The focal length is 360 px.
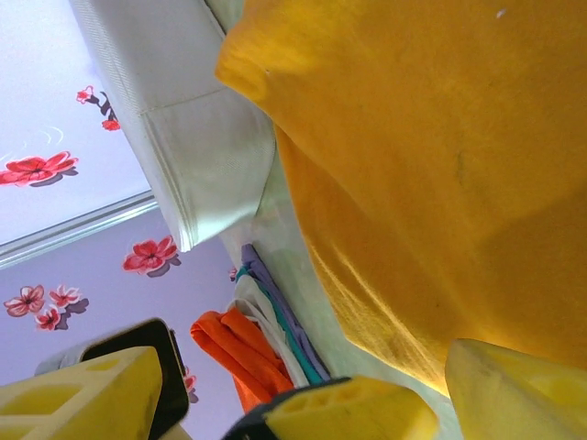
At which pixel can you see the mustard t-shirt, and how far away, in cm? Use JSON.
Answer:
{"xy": [440, 165], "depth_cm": 11.4}

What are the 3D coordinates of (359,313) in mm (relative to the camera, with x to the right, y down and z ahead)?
(31, 45, 175)

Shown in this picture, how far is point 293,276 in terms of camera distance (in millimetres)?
392

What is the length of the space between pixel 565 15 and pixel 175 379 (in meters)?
0.168

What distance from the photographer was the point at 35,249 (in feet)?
2.320

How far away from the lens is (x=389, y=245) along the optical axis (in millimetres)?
148

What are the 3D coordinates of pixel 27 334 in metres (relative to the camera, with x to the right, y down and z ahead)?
(-0.508, 0.214, 0.666)

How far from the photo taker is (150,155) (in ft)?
0.784

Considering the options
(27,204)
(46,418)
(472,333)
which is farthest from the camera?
(27,204)

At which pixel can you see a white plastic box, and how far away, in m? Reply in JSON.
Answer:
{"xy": [202, 137], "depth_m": 0.238}

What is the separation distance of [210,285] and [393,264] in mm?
671

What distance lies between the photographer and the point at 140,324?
14.0 centimetres

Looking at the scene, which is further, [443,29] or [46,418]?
[443,29]

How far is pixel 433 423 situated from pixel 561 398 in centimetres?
6.0

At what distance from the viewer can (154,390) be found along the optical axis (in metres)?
0.092

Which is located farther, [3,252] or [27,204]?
[3,252]

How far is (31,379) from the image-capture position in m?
0.073

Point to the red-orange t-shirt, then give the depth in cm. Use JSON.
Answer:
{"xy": [234, 353], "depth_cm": 42.0}

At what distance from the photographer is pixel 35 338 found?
0.667 meters

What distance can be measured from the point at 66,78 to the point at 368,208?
1.514 ft
